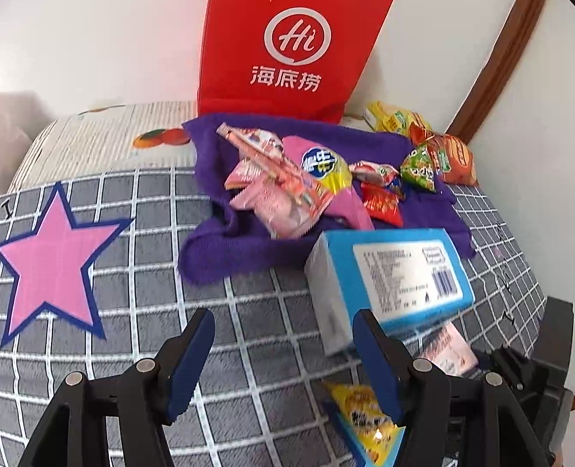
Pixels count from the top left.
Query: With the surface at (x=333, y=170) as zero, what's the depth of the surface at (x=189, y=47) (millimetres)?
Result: 69
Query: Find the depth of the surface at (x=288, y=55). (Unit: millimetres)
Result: 282
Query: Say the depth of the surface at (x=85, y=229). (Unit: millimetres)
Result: 208
